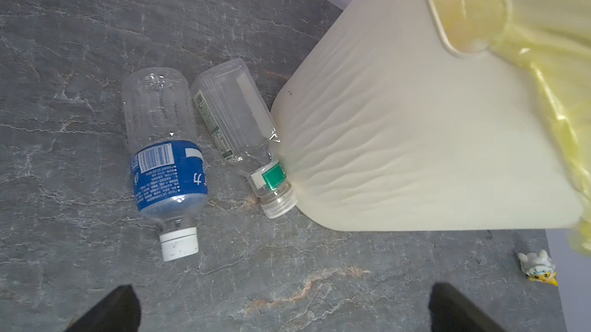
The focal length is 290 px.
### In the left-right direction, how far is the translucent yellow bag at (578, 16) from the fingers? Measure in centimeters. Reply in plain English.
11.6 centimeters right to line up with the translucent yellow bag at (578, 16).

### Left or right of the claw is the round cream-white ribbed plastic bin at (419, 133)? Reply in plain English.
Right, no doubt.

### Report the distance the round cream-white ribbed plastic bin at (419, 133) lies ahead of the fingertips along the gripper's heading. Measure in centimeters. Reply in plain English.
10.5 centimeters or so.

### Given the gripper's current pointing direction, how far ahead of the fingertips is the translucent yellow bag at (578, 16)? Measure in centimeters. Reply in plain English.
About 5.7 centimeters along the axis.

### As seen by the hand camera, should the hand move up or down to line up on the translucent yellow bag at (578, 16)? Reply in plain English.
Up, toward the translucent yellow bag at (578, 16).

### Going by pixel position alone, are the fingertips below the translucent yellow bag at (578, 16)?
Yes.

